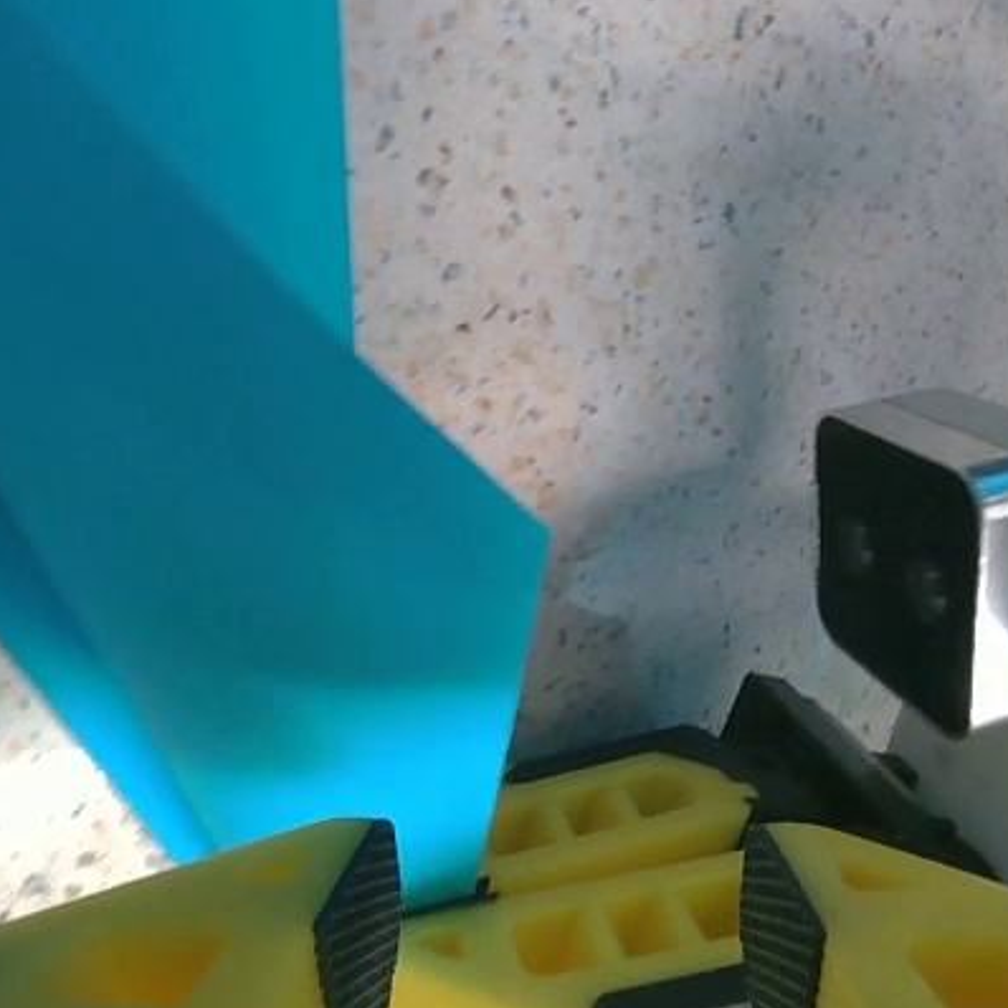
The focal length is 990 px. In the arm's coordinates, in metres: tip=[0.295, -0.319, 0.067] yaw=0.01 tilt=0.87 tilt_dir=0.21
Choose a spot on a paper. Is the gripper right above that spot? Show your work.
Paper: pixel (46, 208)
Going straight down, the gripper lands at: (305, 712)
Gap right in the image ≈ -0.017 m
Gap up in the image ≈ 0.060 m
Image right, in the arm's axes = (cos(yaw), sin(yaw)) = (cos(0.01), sin(0.01)) = (1.000, 0.010)
Image up, in the arm's axes = (-sin(yaw), cos(yaw)) = (-0.010, 1.000)
Move = gap right × image right + gap up × image up = -0.017 × (1.000, 0.010) + 0.060 × (-0.010, 1.000) = (-0.018, 0.060) m
Goal = tip + move = (0.295, -0.319) + (-0.018, 0.060) = (0.277, -0.259) m
Length of the move = √((-0.018)² + 0.060²) = 0.063 m
Lined up (within 0.02 m)? 0.063 ≥ 0.02, so no
